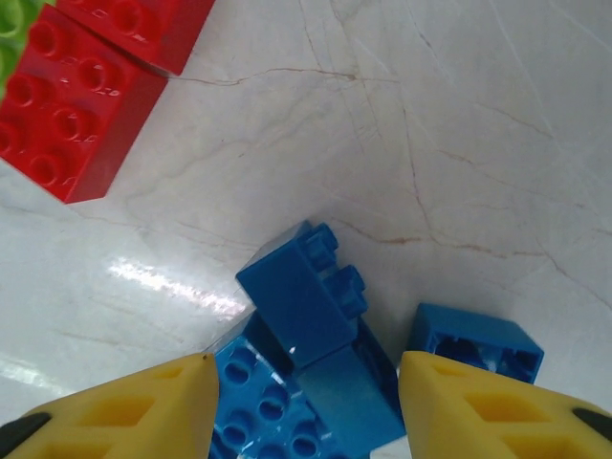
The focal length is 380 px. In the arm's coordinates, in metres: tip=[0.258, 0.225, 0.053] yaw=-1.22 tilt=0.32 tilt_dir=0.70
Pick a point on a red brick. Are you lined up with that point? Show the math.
Red brick: pixel (77, 115)
Spot straight below the gripper: (311, 355)
Gap right in the image ≈ -0.066 m
Gap up in the image ≈ 0.066 m
Image right, in the arm's axes = (cos(yaw), sin(yaw)) = (cos(-1.22), sin(-1.22)) = (0.344, -0.939)
Image up, in the arm's axes = (-sin(yaw), cos(yaw)) = (0.939, 0.344)
Move = gap right · image right + gap up · image up = -0.066 · (0.344, -0.939) + 0.066 · (0.939, 0.344) = (0.039, 0.085) m
New position = tip + move = (0.258, 0.225) + (0.039, 0.085) = (0.297, 0.310) m
Distance to move = √(0.039² + 0.085²) = 0.094 m
Lined up (within 0.02 m)? 0.094 ≥ 0.02, so no
